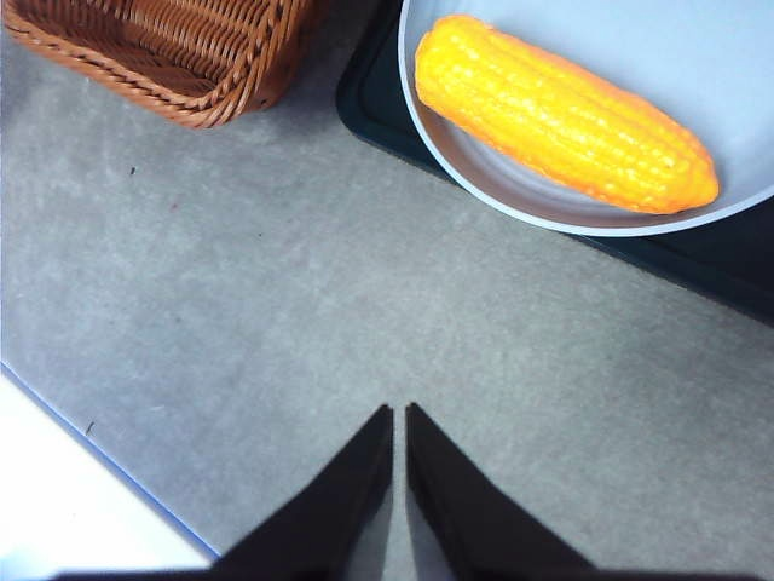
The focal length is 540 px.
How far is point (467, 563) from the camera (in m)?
0.07
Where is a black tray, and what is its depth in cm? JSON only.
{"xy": [376, 98], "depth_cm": 28.7}
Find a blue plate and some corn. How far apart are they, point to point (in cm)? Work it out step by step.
Blue plate: at (726, 50), depth: about 23.4 cm
Corn: at (562, 110), depth: about 21.3 cm
Gap across the image: about 8.3 cm
Depth gap = 23.4 - 21.3 = 2.1 cm
Distance = sqrt(gap across the image^2 + depth gap^2) = sqrt(8.3^2 + 2.1^2) = 8.6 cm
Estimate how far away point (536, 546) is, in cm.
6.9
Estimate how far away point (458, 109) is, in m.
0.23
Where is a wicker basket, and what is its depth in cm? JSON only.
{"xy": [183, 55], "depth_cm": 32.8}
